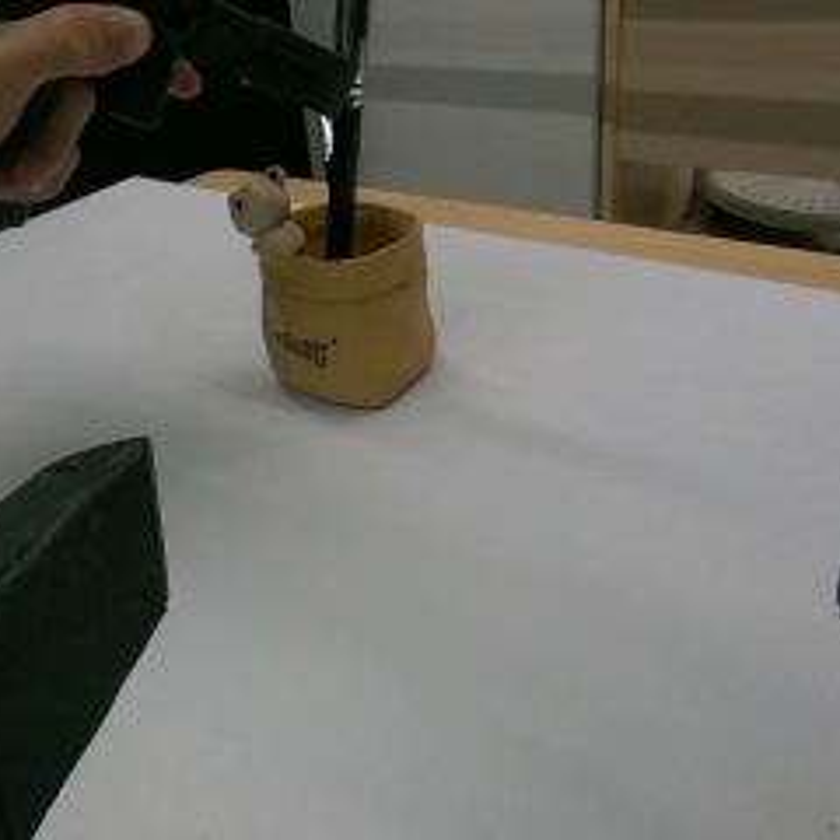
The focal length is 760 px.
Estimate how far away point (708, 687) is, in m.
0.225
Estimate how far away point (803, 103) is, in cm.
130.9
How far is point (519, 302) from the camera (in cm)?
43.5
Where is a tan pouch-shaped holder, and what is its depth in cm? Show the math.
Position in the image: (348, 323)
Opposite edges: (262, 313), (430, 302)
Apparent size = √((430 - 262)² + (313 - 302)²) = 168 px
Real size ≈ 7.8 cm
Depth = focal length × real size / apparent size = 760 × 7.8 / 168 = 35.3 cm
